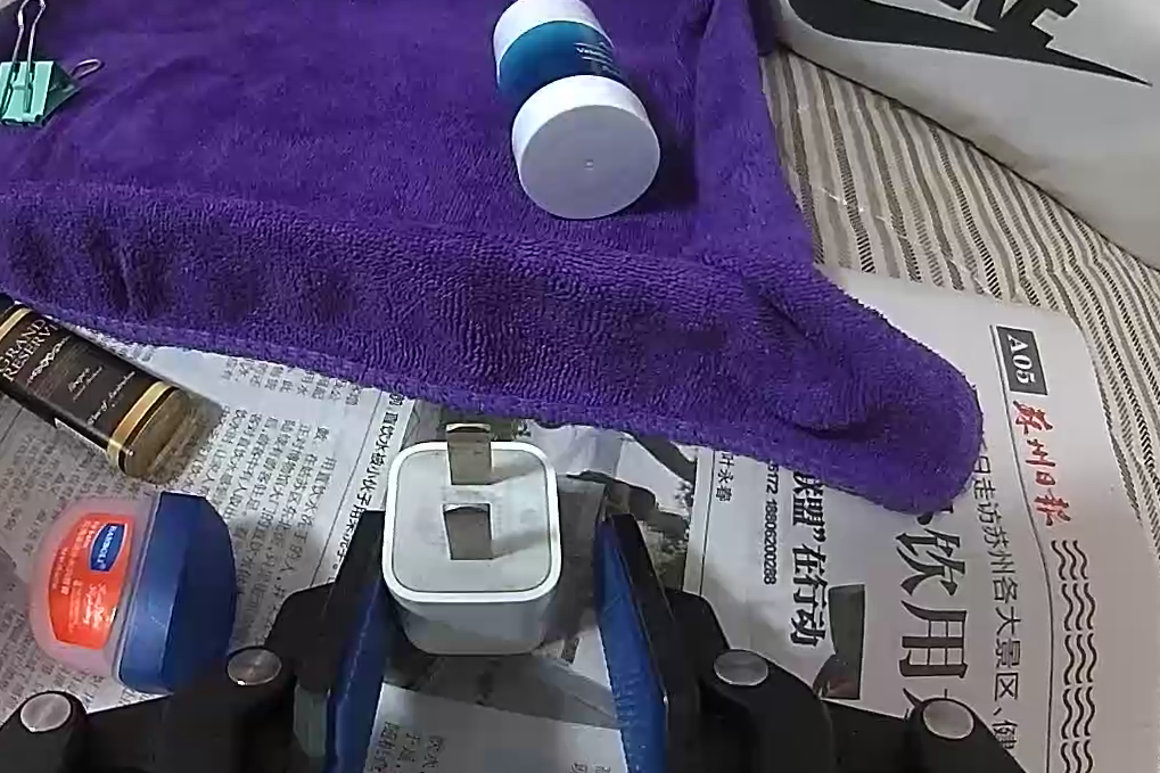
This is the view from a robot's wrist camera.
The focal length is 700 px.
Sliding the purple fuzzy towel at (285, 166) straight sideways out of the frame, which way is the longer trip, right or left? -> right
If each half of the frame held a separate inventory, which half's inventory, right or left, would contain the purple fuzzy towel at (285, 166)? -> left
